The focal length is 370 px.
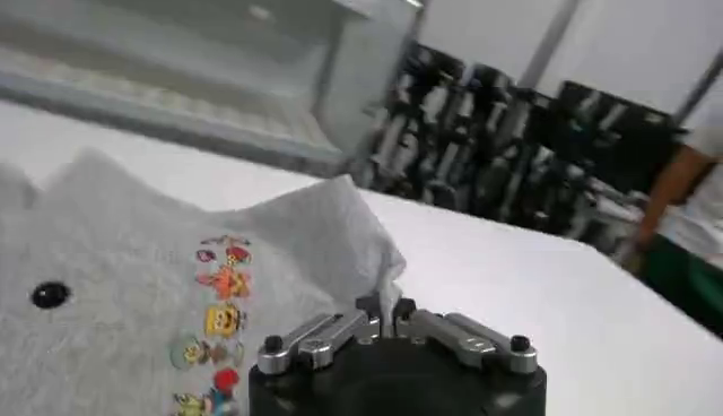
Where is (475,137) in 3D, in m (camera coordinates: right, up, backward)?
(0.386, 0.259, -1.278)

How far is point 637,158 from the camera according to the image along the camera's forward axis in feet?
5.071

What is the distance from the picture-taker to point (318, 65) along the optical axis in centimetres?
120.8

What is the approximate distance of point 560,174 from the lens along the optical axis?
4.986ft

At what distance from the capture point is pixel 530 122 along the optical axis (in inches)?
54.46

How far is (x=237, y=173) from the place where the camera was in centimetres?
50.6

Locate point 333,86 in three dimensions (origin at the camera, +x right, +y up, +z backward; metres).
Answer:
(-0.086, 0.378, -1.115)

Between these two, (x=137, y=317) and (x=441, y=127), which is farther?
(x=441, y=127)

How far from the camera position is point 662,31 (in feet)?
6.524

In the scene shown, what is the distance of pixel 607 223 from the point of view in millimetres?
1573

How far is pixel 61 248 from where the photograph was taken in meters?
0.250

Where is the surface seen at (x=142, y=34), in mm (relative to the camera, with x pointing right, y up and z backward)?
(-600, 487, -1009)

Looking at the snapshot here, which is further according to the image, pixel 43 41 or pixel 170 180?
pixel 43 41

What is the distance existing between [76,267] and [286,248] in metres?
0.153

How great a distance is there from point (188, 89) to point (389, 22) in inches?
21.19

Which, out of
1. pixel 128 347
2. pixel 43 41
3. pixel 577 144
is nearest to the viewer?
pixel 128 347

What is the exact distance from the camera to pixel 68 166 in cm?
37.3

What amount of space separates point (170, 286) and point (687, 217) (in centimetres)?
138.8

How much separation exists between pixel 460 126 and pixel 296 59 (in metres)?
0.578

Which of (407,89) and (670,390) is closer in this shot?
(670,390)

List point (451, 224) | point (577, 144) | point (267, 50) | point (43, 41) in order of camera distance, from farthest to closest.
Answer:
point (577, 144), point (267, 50), point (43, 41), point (451, 224)

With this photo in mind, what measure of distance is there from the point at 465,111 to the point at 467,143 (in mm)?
116

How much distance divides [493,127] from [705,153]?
679 mm
